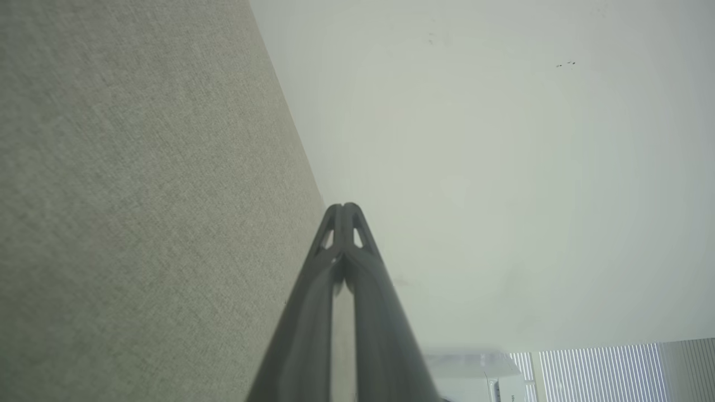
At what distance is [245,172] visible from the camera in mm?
259

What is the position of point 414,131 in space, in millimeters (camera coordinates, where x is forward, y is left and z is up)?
(641, -134, 138)

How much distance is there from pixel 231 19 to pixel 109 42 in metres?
0.17

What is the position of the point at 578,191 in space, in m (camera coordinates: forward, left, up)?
(0.719, -0.595, -0.002)

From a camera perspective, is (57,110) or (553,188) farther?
(553,188)

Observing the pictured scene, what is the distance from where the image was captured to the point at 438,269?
2.983 feet

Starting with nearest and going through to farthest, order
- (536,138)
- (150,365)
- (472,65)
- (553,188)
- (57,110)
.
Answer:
1. (57,110)
2. (150,365)
3. (472,65)
4. (536,138)
5. (553,188)

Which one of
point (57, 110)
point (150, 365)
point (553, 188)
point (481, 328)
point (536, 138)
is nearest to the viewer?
point (57, 110)

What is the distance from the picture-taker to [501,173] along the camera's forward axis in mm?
699

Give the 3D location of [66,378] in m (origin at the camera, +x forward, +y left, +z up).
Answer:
(0.112, 0.129, -0.084)

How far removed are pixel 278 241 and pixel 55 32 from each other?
0.752 feet

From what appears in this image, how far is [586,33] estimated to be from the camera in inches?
20.36

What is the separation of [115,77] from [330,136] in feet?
1.69

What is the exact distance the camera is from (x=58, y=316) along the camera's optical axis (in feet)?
0.37

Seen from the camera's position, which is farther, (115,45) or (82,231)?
(115,45)

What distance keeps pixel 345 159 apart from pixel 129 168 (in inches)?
21.61

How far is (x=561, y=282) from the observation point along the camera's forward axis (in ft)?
2.87

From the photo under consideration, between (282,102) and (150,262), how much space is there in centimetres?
28.8

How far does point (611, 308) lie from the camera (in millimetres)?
873

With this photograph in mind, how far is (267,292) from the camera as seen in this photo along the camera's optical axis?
0.868 feet

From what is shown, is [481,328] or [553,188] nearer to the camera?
[553,188]

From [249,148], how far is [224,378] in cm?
19.7

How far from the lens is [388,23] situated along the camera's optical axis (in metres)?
0.52
